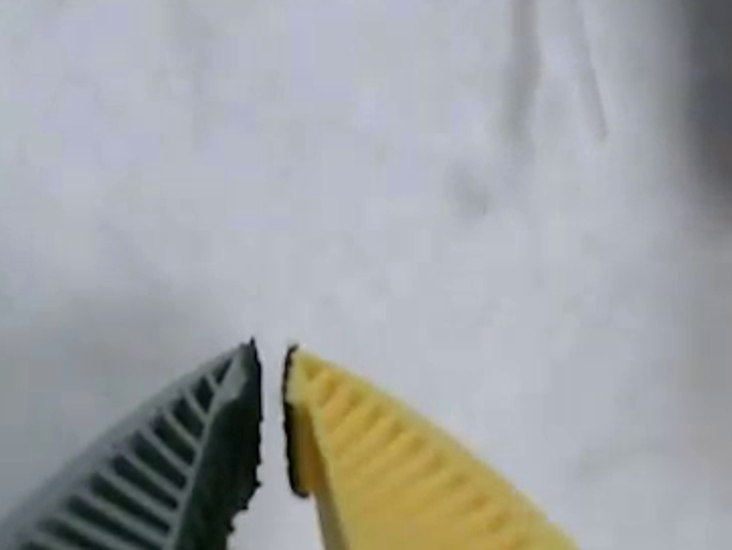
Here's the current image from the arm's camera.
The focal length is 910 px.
1. Determine whether the spot at pixel <377, 296> is positioned at a distance of less than 0.1 m from the camera.
1) Yes
2) No
2) No
2. Is the spot at pixel <45, 160> more distant from the camera than 0.36 m?
1) No
2) Yes
1) No
3. What distance is the spot at pixel <243, 122> from the camera at?
1) 0.05 m
2) 0.17 m
3) 0.31 m
4) 0.09 m
2) 0.17 m
